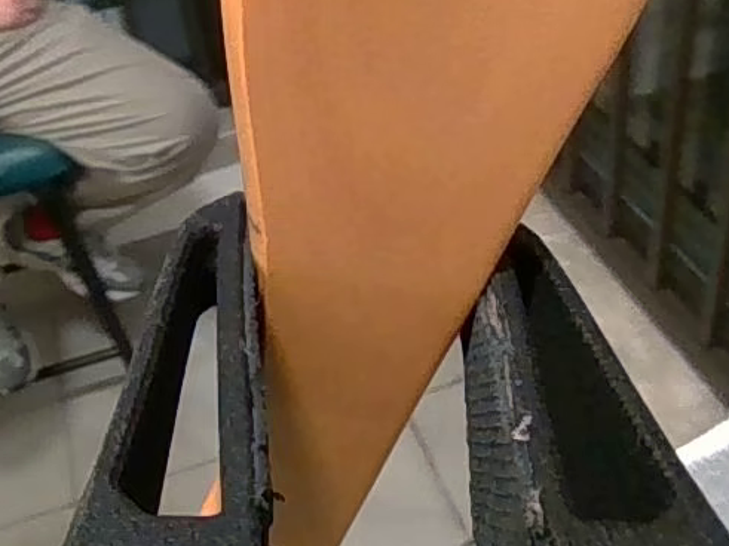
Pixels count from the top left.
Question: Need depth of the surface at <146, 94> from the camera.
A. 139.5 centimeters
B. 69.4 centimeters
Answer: A.

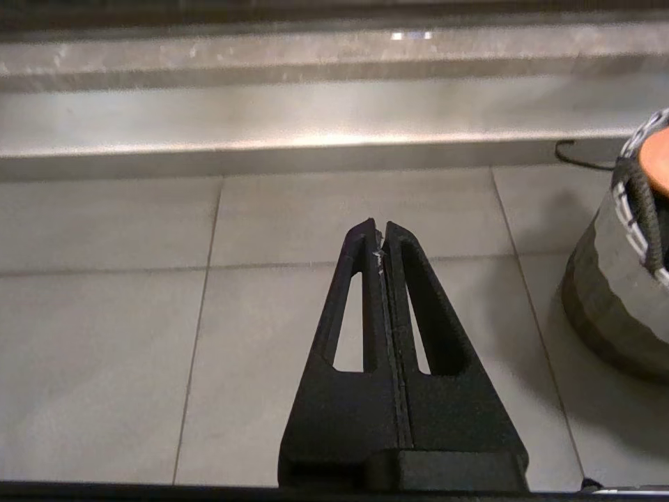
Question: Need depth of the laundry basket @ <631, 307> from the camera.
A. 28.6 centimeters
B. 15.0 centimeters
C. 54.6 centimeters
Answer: C.

